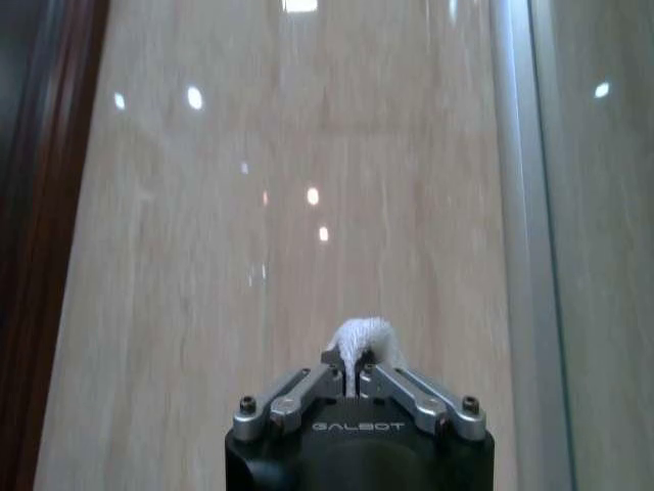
Which is the more distant of the surface at (241, 47) and the surface at (174, 387)? -> The surface at (241, 47)
is the surface at (235, 357) closer than 60 centimeters to the camera -> Yes
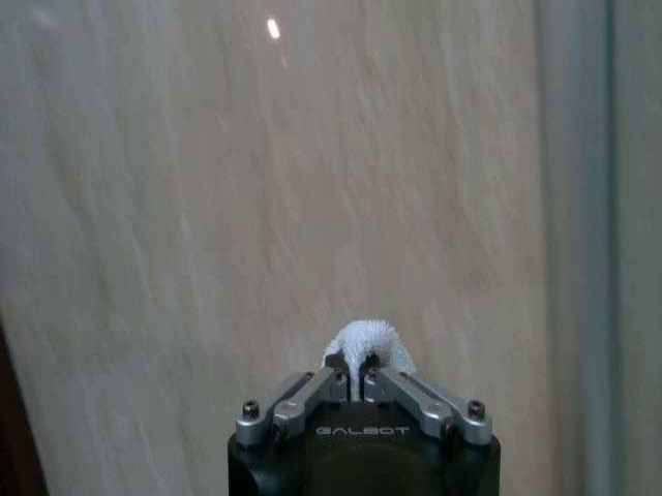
is the surface at (206, 429) closer than 43 centimeters to the camera -> Yes
